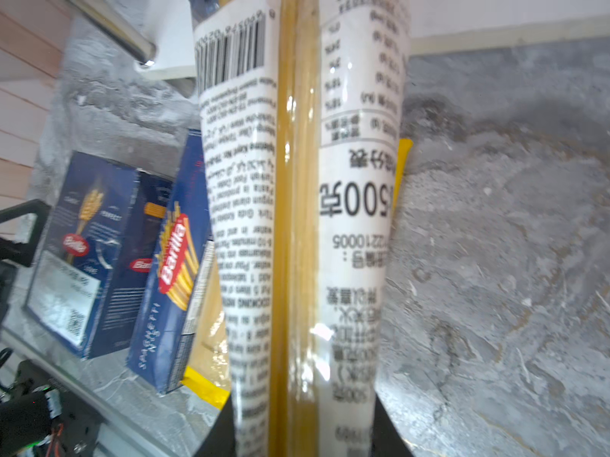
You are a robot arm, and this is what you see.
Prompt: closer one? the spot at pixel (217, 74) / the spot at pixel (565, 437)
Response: spot at pixel (217, 74)

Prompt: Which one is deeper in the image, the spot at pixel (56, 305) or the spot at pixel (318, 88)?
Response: spot at pixel (56, 305)

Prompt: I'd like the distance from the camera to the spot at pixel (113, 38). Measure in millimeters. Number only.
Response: 254

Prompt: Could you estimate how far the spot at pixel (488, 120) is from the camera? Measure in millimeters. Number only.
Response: 226

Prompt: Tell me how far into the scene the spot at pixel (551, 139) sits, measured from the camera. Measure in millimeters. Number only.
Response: 210

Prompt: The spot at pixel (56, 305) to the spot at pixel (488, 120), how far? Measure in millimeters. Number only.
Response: 468

